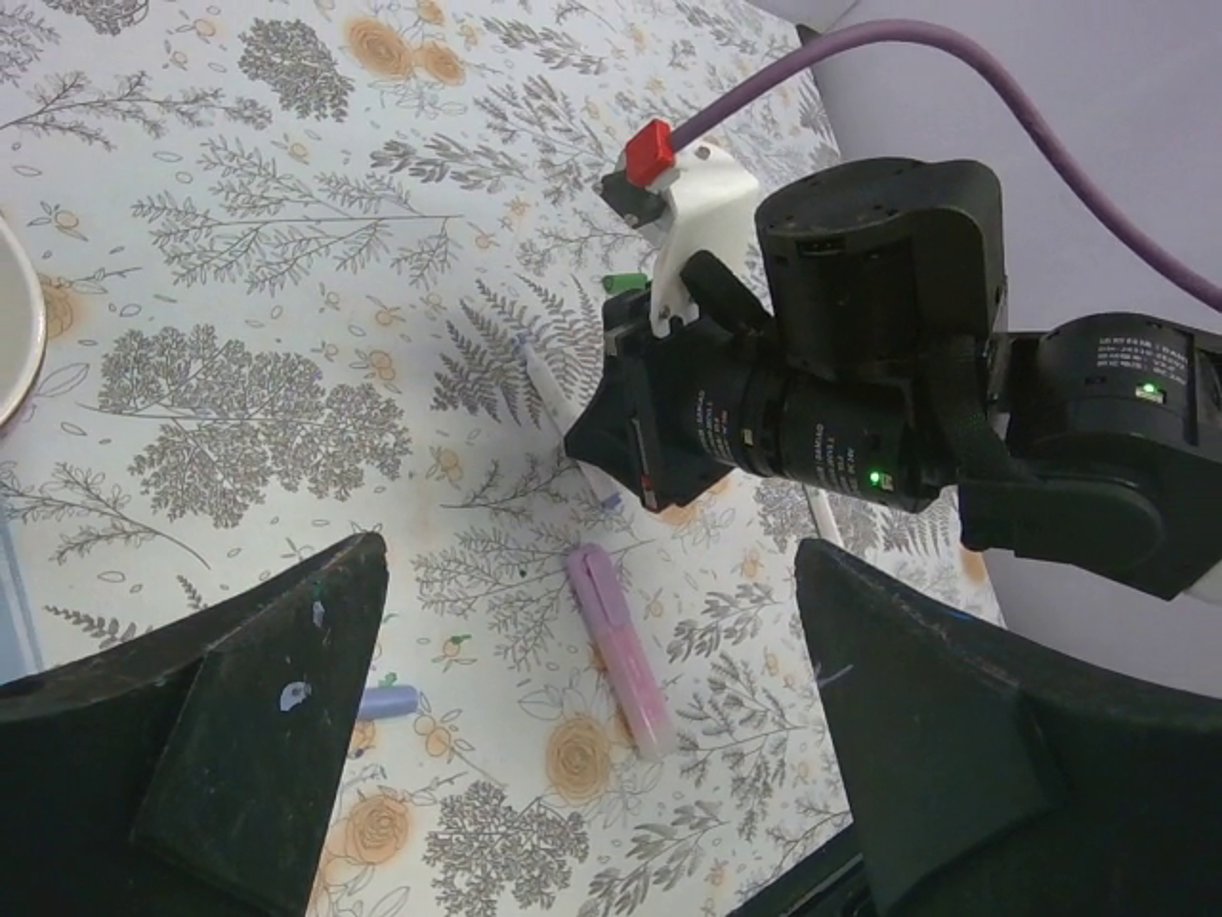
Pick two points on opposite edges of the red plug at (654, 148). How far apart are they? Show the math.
Real span ~ 2.1 cm
Edge pixels: (626, 174), (670, 134)
Span in the image = sqrt((670 - 626)**2 + (174 - 134)**2) = 59 px
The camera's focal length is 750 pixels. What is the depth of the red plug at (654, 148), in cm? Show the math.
Depth = focal length * real span / span in the image = 750 * 2.1 / 59 = 26.7 cm
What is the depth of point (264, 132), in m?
0.37
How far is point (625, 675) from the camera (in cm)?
39.3
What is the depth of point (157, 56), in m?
0.35
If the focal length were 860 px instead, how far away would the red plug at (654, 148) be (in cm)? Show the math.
Depth = focal length * real span / span in the image = 860 * 2.1 / 59 = 30.6 cm
